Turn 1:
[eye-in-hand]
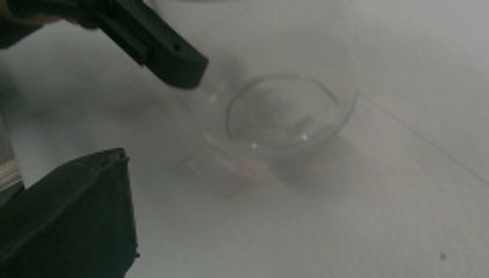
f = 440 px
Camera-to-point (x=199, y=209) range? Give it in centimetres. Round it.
25 cm

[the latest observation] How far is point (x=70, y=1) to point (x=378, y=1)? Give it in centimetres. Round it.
26 cm

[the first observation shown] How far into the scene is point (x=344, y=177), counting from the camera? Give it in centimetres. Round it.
24 cm

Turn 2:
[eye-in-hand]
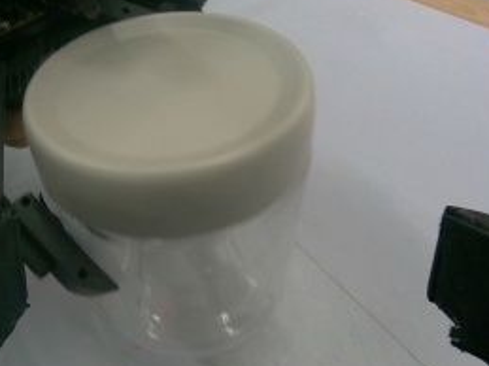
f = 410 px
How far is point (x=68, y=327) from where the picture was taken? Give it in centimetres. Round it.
21 cm

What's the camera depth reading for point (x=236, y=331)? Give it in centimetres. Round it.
21 cm

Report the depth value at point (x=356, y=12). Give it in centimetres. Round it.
44 cm

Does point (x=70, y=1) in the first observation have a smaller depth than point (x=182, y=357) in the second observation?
yes

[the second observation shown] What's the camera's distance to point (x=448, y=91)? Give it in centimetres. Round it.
35 cm

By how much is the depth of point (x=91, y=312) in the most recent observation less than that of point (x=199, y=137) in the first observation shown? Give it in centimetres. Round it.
7 cm

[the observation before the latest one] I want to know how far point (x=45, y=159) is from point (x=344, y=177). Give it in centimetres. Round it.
19 cm

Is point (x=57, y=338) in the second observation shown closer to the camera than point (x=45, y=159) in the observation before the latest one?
yes

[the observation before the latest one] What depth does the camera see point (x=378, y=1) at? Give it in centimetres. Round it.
35 cm

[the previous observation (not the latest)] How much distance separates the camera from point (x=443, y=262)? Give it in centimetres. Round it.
19 cm

